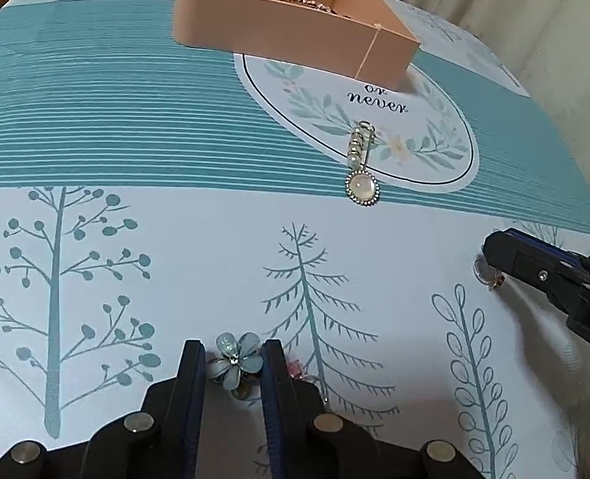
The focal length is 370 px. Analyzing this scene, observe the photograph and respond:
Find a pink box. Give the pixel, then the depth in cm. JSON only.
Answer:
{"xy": [288, 17], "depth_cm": 21.8}

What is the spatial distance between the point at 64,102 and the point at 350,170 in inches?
6.51

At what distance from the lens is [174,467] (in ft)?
0.190

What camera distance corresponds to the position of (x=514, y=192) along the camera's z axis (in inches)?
10.37

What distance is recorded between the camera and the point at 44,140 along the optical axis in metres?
0.150

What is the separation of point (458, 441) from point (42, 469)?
16.0 centimetres

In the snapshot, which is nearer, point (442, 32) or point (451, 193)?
point (451, 193)

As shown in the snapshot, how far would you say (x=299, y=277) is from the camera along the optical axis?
155 millimetres

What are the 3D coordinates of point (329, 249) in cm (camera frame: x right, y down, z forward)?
(1.6, 0.4, 16.8)

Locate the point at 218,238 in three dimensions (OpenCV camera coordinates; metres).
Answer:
(-0.032, -0.001, 0.152)

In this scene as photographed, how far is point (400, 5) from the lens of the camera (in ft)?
1.515

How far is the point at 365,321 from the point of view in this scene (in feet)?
0.507

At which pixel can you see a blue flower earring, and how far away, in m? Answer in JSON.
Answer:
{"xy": [235, 360], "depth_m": 0.125}

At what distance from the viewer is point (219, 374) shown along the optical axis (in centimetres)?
12.1

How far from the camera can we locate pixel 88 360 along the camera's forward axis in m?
0.109

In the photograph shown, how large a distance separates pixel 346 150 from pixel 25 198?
0.171 metres

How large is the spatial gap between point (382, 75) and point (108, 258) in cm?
23.7

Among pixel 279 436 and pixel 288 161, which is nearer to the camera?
pixel 279 436

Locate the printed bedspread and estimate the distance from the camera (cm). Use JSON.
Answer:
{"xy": [83, 116], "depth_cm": 16.6}

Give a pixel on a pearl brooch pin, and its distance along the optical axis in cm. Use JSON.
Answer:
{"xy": [362, 161], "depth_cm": 21.0}

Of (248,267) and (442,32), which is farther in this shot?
(442,32)
